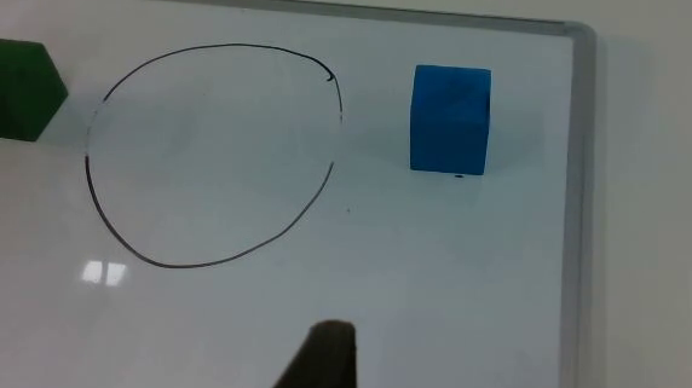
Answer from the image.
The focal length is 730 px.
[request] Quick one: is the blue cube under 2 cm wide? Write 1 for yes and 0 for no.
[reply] 0
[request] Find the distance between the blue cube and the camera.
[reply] 44.4 cm.
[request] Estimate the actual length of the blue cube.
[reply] 6.8 cm.
